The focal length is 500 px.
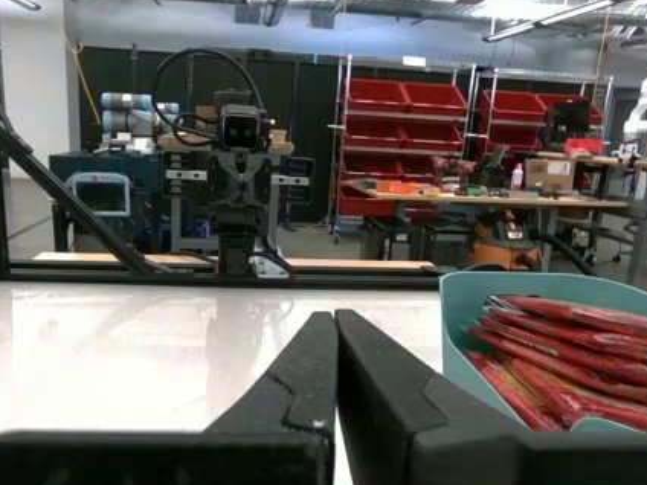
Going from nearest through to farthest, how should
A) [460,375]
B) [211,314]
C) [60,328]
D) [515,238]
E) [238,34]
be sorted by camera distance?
[460,375]
[60,328]
[211,314]
[515,238]
[238,34]

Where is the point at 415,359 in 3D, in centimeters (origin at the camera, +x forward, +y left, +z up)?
(8.1, -1.5, -1.9)

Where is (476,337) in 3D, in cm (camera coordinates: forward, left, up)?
(46.5, -13.9, -8.7)

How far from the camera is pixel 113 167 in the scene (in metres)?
2.60

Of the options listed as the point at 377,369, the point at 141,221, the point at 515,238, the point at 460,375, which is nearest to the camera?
the point at 377,369

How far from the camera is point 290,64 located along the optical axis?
457.6 centimetres

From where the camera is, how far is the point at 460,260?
3115mm

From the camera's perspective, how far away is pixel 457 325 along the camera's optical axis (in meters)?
0.48

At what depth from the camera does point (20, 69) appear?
4.66m

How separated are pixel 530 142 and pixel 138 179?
3602mm

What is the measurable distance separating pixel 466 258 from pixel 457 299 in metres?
2.75

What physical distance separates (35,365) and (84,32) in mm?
5351

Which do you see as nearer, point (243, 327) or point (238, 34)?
point (243, 327)

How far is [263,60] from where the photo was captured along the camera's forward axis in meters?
4.56

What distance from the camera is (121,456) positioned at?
3.4 cm

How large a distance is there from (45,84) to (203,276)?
16.521ft

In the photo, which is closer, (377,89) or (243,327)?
(243,327)

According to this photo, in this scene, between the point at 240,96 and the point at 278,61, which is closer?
the point at 240,96

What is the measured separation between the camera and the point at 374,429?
0.07m

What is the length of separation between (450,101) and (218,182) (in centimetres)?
435.4

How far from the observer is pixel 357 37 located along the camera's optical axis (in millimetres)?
5177

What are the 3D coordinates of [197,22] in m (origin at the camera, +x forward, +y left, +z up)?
(4.960, 1.293, 2.258)

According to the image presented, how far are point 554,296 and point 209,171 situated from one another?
15.24 inches
